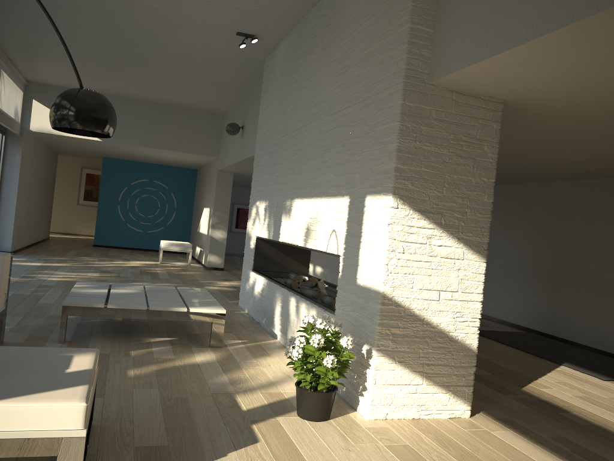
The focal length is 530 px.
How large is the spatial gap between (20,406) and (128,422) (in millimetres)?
932

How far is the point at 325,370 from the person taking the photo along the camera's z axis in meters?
2.87

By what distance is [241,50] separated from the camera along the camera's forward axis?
6343mm

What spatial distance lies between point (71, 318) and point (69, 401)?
3.26 meters

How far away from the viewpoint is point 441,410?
319 cm

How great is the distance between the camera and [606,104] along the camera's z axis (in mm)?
3122

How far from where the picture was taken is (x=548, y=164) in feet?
18.0

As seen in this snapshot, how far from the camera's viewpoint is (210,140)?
1032 cm

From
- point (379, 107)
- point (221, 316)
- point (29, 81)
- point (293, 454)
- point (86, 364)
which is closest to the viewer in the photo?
point (86, 364)

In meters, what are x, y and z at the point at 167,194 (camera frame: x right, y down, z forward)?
(-3.52, -0.74, 13.43)

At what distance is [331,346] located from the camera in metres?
2.91

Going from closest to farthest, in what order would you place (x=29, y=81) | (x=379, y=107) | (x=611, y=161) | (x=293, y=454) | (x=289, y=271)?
(x=293, y=454), (x=379, y=107), (x=611, y=161), (x=289, y=271), (x=29, y=81)

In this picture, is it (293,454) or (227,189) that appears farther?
(227,189)

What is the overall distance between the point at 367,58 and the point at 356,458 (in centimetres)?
244

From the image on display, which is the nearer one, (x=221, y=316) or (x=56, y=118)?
(x=56, y=118)

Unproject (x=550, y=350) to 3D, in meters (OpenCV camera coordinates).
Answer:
(2.61, 1.36, 5.70)

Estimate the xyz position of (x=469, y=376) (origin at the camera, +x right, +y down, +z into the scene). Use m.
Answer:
(0.99, 0.93, 3.23)

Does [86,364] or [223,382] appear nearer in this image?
[86,364]

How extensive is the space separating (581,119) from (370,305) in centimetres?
191

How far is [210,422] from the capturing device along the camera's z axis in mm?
2732

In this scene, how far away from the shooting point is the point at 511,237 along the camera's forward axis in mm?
7353

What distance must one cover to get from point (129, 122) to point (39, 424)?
8.79 meters

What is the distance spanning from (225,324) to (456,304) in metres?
2.75
